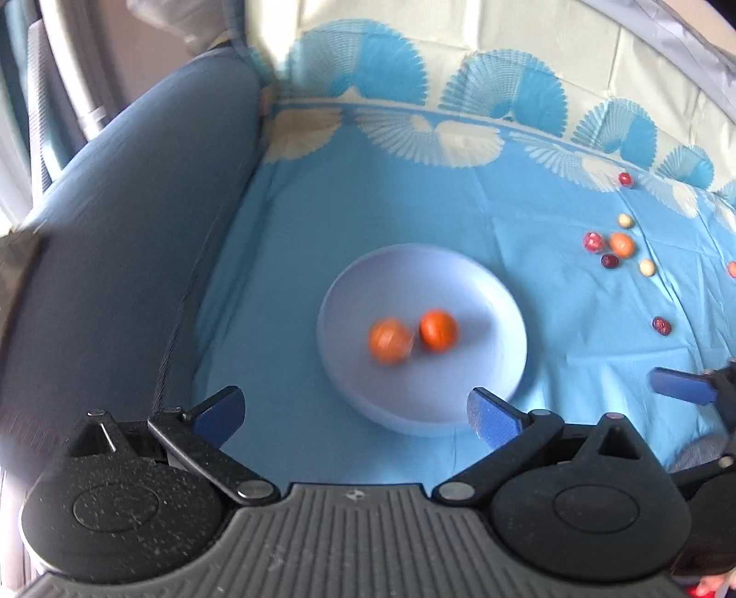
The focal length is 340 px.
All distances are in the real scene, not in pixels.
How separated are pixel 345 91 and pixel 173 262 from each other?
42.1cm

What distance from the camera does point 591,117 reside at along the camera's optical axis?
0.496m

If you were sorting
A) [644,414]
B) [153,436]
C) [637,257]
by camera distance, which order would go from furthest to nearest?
[637,257], [644,414], [153,436]

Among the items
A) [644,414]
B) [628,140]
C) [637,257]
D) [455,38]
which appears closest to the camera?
[644,414]

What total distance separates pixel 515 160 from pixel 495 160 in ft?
0.142

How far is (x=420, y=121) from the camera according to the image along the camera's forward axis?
535 mm

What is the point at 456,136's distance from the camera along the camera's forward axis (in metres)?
0.527

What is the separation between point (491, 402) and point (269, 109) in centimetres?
56.0

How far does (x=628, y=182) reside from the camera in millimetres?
483

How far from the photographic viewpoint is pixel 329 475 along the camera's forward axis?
246mm

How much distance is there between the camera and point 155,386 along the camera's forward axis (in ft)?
0.747

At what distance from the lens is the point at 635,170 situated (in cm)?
53.4

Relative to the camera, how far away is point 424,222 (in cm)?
41.1

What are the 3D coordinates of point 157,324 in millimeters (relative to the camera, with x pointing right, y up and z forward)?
(-164, -14, 244)

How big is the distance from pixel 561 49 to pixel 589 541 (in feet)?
2.344

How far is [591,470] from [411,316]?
271 millimetres

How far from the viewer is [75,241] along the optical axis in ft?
0.614

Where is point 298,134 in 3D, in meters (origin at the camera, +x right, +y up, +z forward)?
(-0.101, 0.291, 0.518)

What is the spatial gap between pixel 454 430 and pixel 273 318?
193 millimetres

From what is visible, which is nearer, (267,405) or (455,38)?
(267,405)

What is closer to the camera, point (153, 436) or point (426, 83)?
point (153, 436)

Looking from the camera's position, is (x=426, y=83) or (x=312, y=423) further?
(x=426, y=83)

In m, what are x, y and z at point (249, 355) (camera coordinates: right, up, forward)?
(-0.097, -0.043, 0.292)
